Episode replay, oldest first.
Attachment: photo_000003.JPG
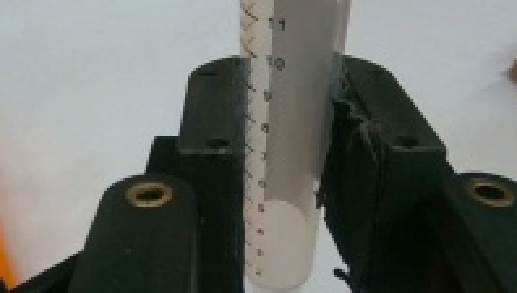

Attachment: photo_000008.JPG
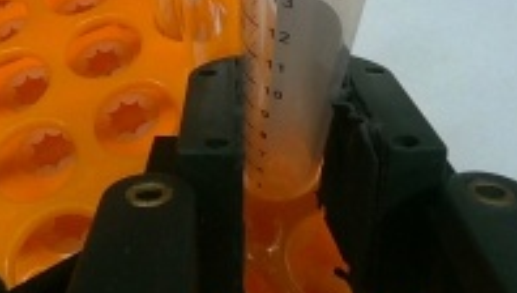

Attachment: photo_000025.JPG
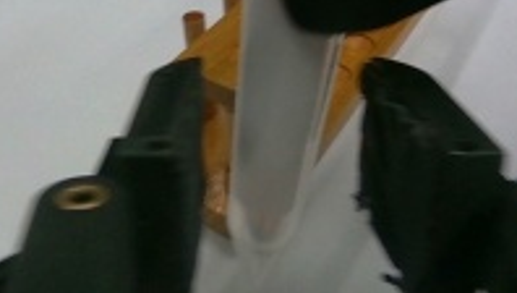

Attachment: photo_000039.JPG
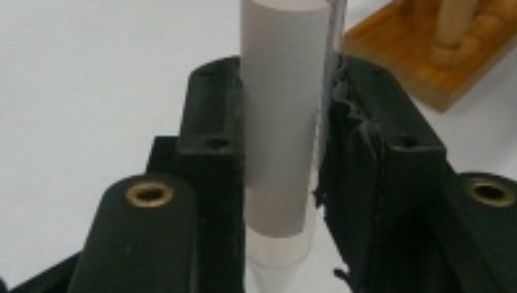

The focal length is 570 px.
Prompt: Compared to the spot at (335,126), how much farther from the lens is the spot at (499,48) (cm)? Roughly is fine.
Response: Depth difference is 22 cm.

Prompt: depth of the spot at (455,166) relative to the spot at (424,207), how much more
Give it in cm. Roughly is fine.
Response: 19 cm behind.

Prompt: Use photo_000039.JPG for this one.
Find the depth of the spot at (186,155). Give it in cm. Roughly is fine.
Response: It's 7 cm away.

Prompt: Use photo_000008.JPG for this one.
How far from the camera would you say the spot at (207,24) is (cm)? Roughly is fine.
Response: I'd say 13 cm.

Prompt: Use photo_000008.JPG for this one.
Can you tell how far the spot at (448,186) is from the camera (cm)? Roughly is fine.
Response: 8 cm, roughly.

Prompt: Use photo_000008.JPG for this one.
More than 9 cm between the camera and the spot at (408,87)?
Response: yes

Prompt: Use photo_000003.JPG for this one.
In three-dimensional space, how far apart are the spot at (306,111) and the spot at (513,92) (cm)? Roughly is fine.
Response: About 30 cm, straight-line.

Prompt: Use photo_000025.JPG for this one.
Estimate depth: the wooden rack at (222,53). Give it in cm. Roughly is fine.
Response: The wooden rack at (222,53) sits about 20 cm away.

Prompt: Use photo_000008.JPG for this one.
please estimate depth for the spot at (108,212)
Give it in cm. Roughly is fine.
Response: It's 7 cm away.

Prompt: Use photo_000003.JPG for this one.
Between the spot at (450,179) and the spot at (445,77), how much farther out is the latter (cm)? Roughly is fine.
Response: Estimated 28 cm.

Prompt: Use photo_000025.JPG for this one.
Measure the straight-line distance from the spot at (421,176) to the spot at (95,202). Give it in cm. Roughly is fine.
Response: Looks like 4 cm.

